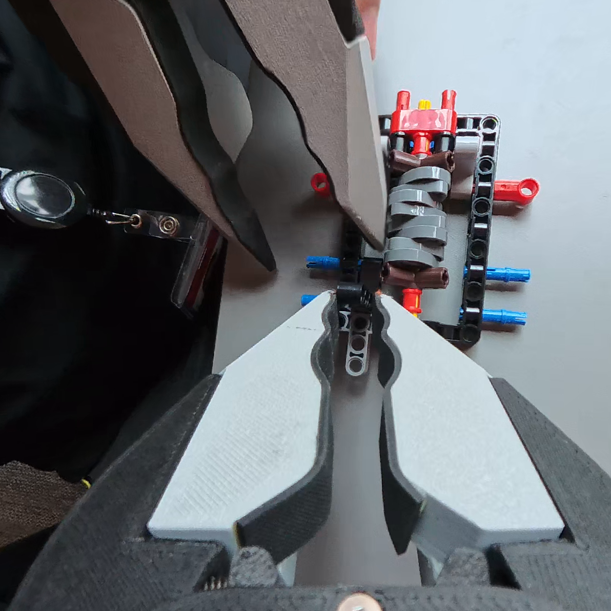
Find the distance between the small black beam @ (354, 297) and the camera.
150 mm
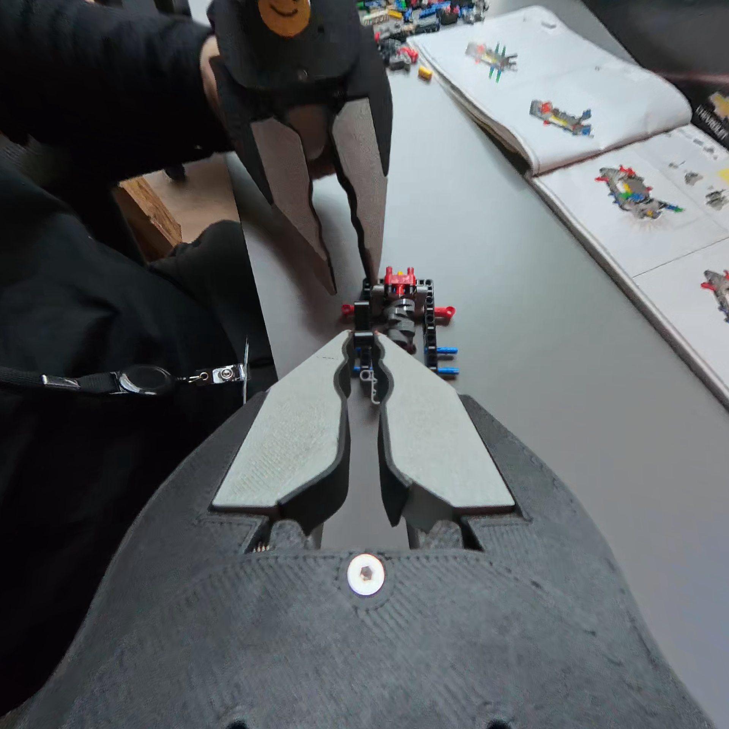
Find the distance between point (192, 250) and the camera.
412 mm
